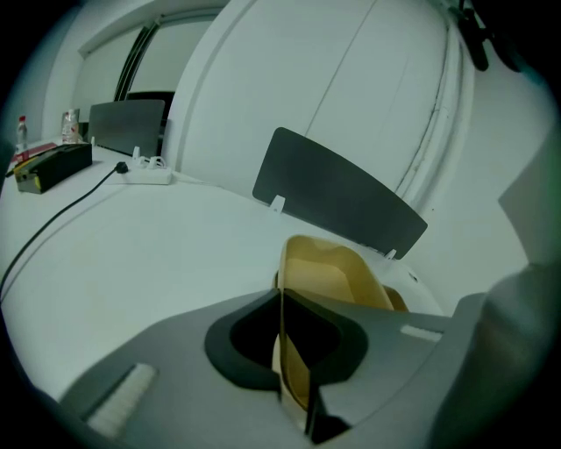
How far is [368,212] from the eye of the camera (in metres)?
0.440

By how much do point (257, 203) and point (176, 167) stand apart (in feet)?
1.345

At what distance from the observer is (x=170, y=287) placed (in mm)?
135

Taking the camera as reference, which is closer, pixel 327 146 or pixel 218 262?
pixel 218 262

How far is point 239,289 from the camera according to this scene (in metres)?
0.181

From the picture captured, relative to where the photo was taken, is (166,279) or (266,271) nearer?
(166,279)

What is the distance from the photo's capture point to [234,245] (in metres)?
0.250

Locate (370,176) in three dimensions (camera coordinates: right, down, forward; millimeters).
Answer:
(301, -159, 375)

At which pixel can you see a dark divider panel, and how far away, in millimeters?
(337, 198), 424 millimeters

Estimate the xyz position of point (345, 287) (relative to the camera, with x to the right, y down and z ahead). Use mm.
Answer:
(88, 84, 155)

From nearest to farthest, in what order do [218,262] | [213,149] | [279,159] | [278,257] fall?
[218,262]
[278,257]
[279,159]
[213,149]

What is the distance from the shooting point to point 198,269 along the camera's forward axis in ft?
0.580

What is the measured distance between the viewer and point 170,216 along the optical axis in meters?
0.234

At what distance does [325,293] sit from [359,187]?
0.387 metres

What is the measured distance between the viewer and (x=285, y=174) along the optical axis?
395 millimetres

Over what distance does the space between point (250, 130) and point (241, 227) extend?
1.244 ft

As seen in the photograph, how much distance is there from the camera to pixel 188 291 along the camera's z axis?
0.144 metres

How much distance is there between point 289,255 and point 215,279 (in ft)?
0.382
